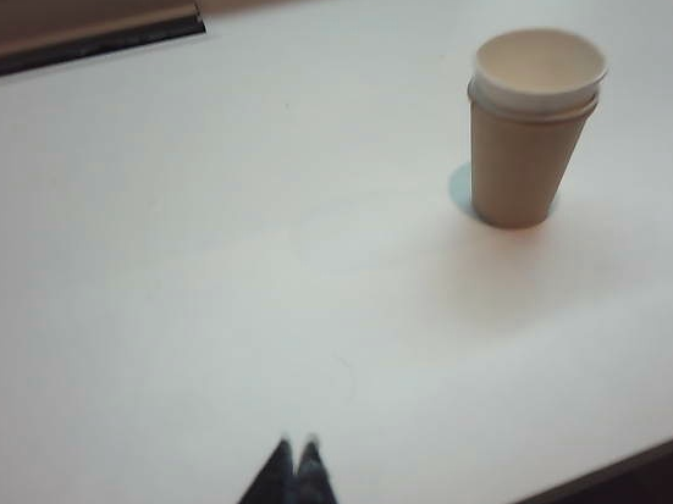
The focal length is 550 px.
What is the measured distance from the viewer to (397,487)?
0.268 m

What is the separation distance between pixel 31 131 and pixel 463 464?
18.67 inches

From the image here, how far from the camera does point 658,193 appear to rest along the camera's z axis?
0.386 meters

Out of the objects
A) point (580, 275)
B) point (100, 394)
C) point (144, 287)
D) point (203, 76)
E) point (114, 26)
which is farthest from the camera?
point (114, 26)

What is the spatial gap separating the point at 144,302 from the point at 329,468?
165 millimetres

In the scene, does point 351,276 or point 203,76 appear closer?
point 351,276

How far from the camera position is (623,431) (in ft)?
0.903

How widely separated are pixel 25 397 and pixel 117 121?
11.11 inches

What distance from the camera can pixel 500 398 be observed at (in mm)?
293

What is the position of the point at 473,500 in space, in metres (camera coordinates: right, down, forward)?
(0.064, 0.116, 0.260)

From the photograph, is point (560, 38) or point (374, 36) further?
point (374, 36)

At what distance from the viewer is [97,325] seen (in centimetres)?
35.4

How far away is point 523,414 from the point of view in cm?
28.6

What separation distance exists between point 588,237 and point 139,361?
11.58 inches

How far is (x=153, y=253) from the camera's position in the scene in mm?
394

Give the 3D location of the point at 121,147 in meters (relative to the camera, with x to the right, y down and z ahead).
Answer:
(-0.187, -0.092, 0.488)

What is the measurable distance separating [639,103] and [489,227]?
201mm

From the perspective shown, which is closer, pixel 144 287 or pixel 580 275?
pixel 580 275

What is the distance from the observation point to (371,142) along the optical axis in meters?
0.460

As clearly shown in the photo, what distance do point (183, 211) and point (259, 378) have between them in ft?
0.537

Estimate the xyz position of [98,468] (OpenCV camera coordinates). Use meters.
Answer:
(-0.121, 0.110, 0.289)

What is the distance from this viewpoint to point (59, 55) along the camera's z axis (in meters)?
0.620

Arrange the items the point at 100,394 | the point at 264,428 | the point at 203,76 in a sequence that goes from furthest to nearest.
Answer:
the point at 203,76, the point at 100,394, the point at 264,428
